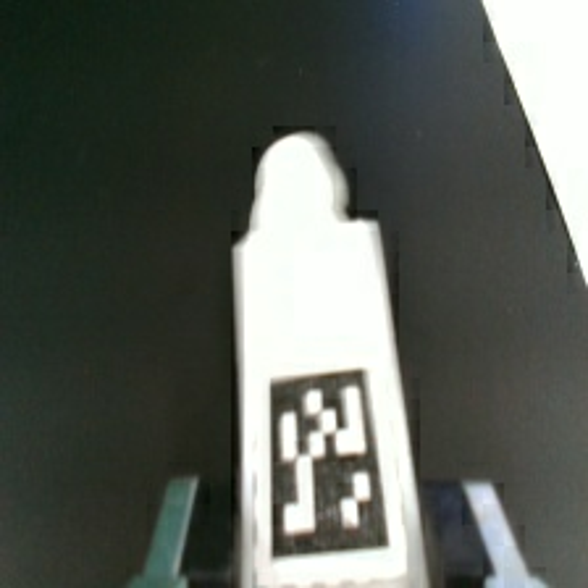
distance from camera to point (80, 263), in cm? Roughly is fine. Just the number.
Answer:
13
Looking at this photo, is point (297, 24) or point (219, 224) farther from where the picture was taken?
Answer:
point (297, 24)
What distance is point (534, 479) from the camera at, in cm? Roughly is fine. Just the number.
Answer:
10
